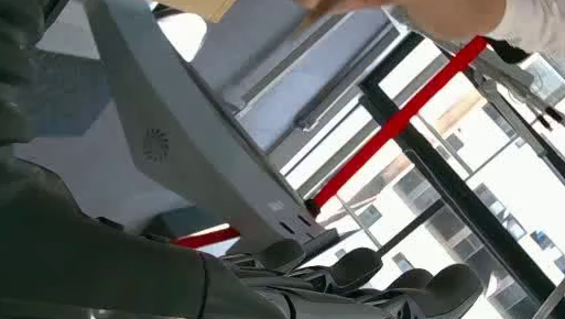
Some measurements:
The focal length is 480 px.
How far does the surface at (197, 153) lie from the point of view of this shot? Approximately 1.25m.
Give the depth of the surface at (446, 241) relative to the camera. Roughly 3.24m from the viewpoint.
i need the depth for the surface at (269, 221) Approximately 1.18m.
